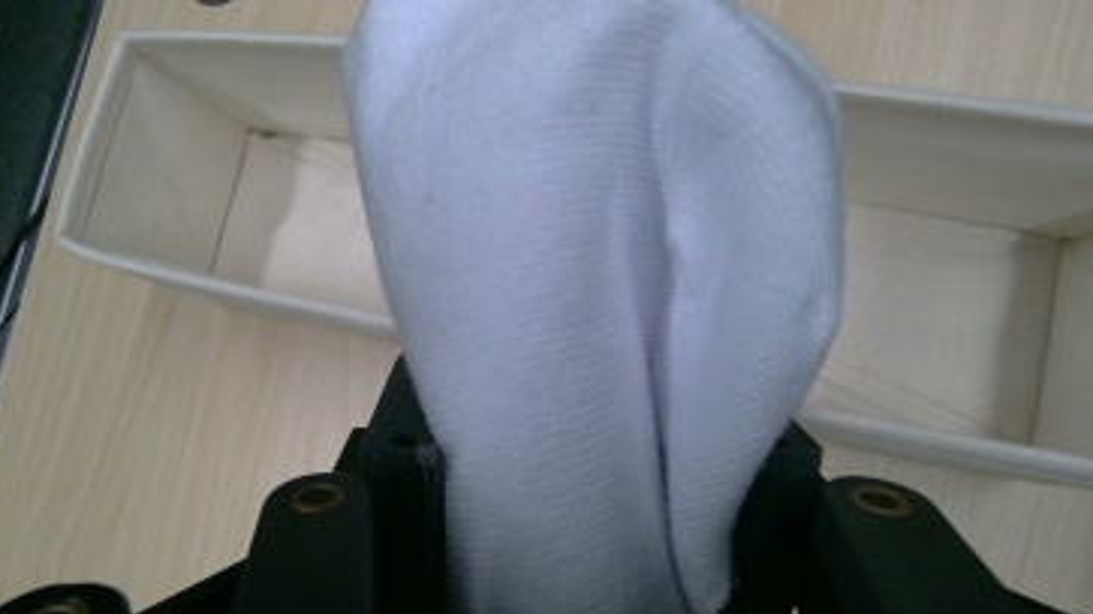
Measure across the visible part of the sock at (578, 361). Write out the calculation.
Real size: about 4.8 cm
Opposite edges: (407, 361), (820, 361)
Size in pixels = 820 - 407 = 413 px
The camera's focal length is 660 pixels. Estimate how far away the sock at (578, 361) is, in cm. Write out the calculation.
Distance = focal length * real size / size in pixels = 660 * 4.8 / 413 = 7.7 cm
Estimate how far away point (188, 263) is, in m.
0.358
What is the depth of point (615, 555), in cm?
7.6
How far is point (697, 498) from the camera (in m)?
0.078
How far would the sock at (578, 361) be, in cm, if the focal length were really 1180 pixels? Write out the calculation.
Distance = focal length * real size / size in pixels = 1180 * 4.8 / 413 = 13.7 cm
